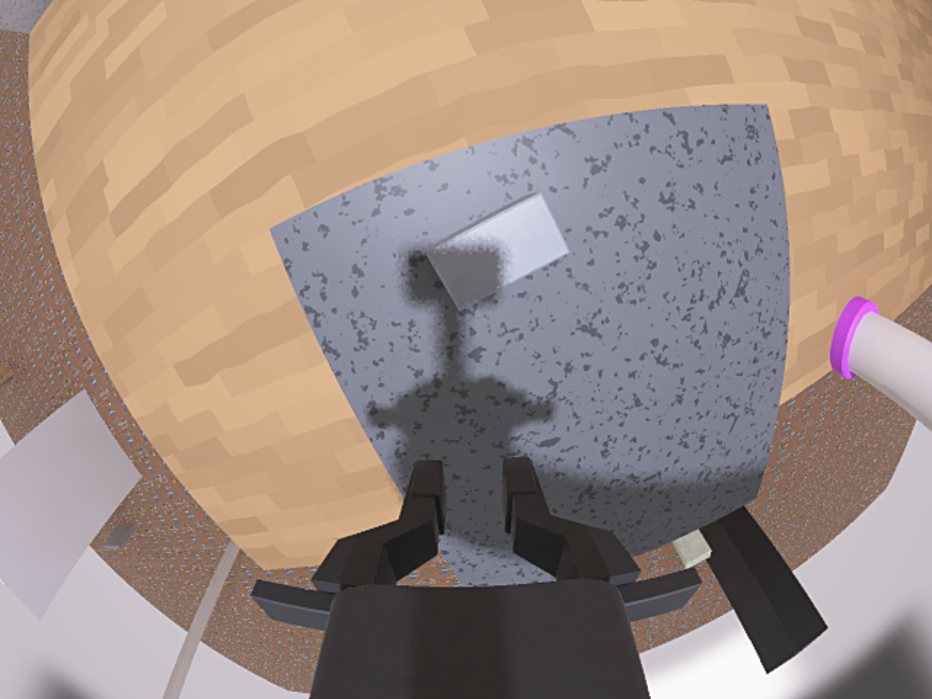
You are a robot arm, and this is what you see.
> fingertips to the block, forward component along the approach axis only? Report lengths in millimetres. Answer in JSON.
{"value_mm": 93}
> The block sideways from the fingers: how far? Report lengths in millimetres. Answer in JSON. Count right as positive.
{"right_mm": 13}
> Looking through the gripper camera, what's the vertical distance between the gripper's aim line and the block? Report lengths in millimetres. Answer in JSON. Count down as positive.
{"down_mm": -59}
